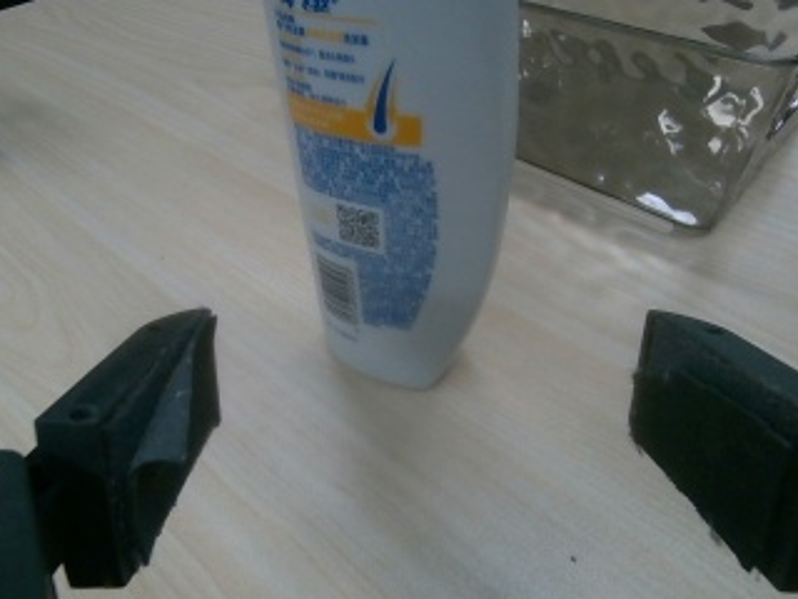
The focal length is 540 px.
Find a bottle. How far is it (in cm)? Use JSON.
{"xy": [397, 68], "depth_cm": 11.1}
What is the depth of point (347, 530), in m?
0.160
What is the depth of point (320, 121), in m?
0.127
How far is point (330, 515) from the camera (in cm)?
16.3
